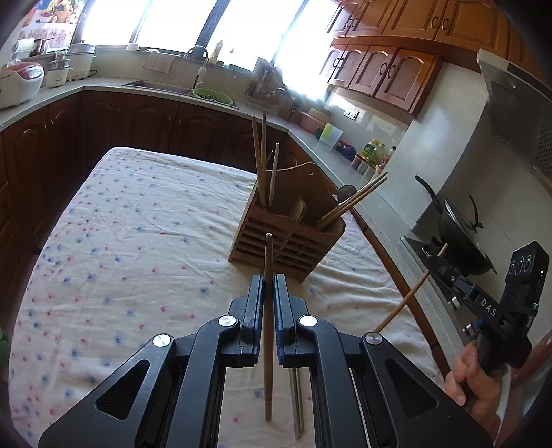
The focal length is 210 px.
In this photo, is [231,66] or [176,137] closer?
[176,137]

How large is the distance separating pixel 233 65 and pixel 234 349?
199.4 cm

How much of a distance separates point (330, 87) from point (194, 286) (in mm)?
2233

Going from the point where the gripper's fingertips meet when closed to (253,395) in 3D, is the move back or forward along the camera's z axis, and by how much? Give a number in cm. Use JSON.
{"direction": "forward", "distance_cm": 6.4}

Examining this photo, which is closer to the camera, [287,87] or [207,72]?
[207,72]

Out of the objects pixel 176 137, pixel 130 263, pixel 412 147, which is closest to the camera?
pixel 130 263

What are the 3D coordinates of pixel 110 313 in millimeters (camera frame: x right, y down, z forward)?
(-190, 107, 195)

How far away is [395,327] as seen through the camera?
1.226ft

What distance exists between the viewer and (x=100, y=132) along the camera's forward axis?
0.968 m

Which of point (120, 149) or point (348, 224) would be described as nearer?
point (120, 149)

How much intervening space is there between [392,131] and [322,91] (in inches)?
39.48

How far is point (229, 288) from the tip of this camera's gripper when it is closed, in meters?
0.195

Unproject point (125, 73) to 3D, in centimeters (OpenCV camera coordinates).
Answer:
(-114.5, -124.4, 110.7)

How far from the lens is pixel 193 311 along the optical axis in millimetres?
255

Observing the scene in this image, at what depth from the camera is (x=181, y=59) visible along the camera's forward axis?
1.194 meters

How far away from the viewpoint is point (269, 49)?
143.6cm

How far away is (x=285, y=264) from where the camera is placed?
0.354 metres

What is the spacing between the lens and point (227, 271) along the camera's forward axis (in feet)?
1.089

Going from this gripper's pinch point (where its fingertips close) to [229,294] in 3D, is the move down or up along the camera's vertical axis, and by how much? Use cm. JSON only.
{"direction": "down", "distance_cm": 6.5}

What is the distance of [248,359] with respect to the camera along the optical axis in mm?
61

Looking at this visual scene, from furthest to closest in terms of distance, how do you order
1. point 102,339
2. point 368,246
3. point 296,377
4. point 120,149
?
point 368,246, point 120,149, point 296,377, point 102,339

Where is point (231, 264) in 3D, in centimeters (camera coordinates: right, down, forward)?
(-5.7, 6.2, 34.6)

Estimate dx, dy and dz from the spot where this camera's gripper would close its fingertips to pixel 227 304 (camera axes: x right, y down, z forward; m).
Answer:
(-0.053, 0.076, 0.155)

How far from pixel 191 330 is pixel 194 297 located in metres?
0.051

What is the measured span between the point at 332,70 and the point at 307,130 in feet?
1.932

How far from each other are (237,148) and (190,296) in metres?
1.218

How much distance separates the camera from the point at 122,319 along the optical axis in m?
0.199
